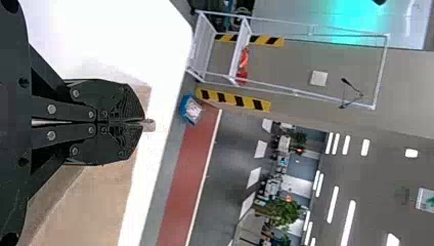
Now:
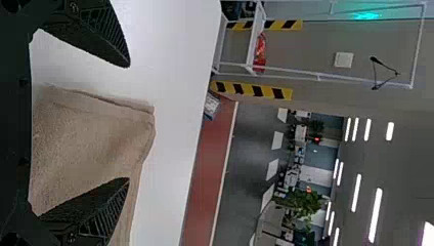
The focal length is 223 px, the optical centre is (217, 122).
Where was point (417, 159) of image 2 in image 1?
[386, 174]
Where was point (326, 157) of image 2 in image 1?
[307, 168]
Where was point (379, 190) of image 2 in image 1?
[352, 202]
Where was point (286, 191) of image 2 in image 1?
[266, 199]
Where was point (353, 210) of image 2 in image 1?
[329, 221]
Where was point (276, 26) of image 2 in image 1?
[261, 41]
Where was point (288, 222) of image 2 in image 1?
[267, 231]
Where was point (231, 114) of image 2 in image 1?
[214, 121]
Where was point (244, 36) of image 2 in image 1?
[229, 48]
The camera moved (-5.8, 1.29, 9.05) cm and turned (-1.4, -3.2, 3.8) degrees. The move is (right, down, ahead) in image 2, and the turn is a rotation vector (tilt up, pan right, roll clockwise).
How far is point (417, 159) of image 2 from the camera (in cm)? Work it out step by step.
Match in image 1: (386, 174)
Lens distortion: small
With the camera's turn undone = (386, 174) rotated by (1.4, 3.2, -3.8) degrees = (409, 158)
Parallax in x = 409 - 417 = -8 px, too small to triangulate
Depth by eye ≈ 374.0 cm
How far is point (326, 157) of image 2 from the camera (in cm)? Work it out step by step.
Match in image 1: (307, 168)
Lens distortion: small
With the camera's turn undone = (307, 168) rotated by (1.4, 3.2, -3.8) degrees = (324, 157)
Parallax in x = 324 - 326 = -2 px, too small to triangulate
Depth by eye ≈ 1236.2 cm
